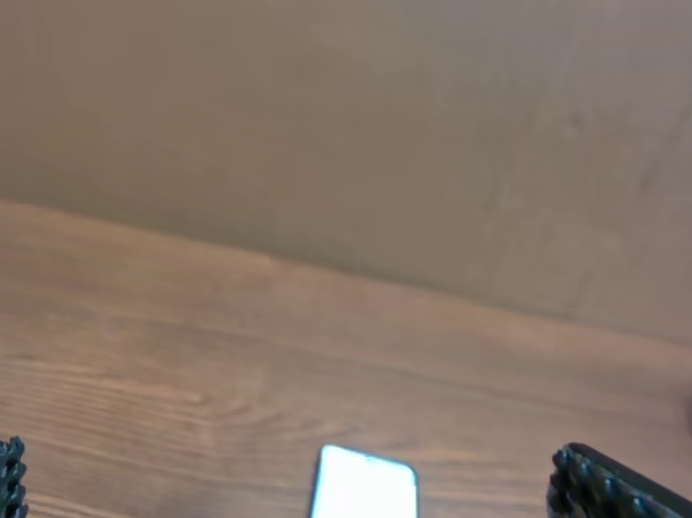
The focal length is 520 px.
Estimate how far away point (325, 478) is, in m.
0.381
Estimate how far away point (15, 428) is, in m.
0.383
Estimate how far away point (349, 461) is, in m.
0.396
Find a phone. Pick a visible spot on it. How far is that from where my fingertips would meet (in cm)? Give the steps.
Where the fingertips would meet: pixel (265, 472), depth ≈ 9.5 cm
Phone: pixel (363, 512), depth ≈ 36.2 cm
Forward = object depth − fingertip depth = 36.2 − 9.5 = 26.7 cm
Right of the fingertips ≈ 6.5 cm
Down from the fingertips ≈ 12.3 cm
Total distance = √(forward² + right² + down²) = √(26.7² + 6.5² + 12.3²) = 30.1 cm
